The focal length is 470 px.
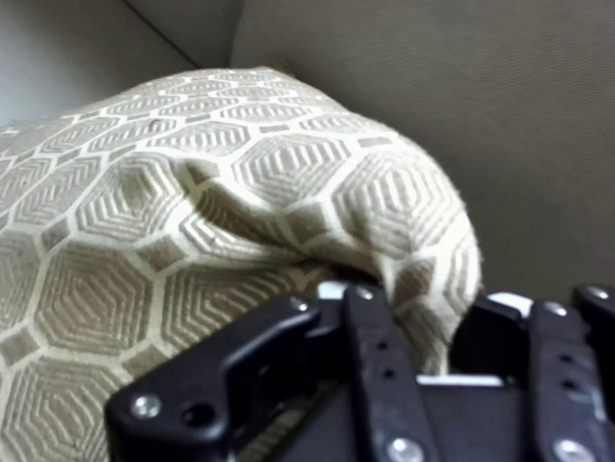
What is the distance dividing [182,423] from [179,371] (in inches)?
0.49

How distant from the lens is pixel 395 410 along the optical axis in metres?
0.077

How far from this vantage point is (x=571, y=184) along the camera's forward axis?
31.6 cm

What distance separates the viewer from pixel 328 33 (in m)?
0.409

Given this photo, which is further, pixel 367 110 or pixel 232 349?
pixel 367 110

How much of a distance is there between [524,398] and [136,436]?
6.8 cm

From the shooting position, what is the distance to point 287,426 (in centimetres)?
11.5

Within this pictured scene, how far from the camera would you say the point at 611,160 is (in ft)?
0.978

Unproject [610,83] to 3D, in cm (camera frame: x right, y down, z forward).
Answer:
(17.7, -8.7, 28.8)

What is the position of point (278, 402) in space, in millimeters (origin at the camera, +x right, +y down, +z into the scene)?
(-7, 43, 117)

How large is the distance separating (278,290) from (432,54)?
0.883 feet

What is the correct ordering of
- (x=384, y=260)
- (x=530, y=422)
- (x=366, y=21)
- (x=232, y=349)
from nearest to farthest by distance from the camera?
(x=530, y=422) → (x=232, y=349) → (x=384, y=260) → (x=366, y=21)

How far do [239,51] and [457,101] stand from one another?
26.7cm

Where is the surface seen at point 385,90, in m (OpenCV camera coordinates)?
(0.062, -0.113, 0.382)

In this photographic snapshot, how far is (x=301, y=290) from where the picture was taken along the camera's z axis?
0.143 meters

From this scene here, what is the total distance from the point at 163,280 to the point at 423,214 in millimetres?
84

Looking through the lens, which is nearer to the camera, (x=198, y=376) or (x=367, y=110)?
(x=198, y=376)

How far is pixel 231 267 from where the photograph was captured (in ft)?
0.489

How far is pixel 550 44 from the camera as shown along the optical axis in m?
0.301

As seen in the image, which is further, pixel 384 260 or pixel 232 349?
pixel 384 260

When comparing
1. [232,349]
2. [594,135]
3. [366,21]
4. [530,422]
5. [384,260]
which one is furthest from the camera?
[366,21]

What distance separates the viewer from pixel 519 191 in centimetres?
33.8
